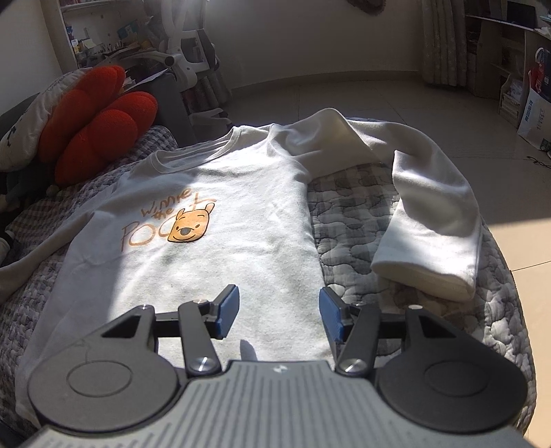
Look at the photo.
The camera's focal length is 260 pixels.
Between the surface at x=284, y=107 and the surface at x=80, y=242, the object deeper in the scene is the surface at x=284, y=107.
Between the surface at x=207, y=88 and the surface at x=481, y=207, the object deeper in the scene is the surface at x=207, y=88.
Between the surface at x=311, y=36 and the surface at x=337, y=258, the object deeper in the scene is the surface at x=311, y=36.
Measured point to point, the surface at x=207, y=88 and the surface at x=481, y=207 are 1.96 metres apart.
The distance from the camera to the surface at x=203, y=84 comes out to 1.73 metres.
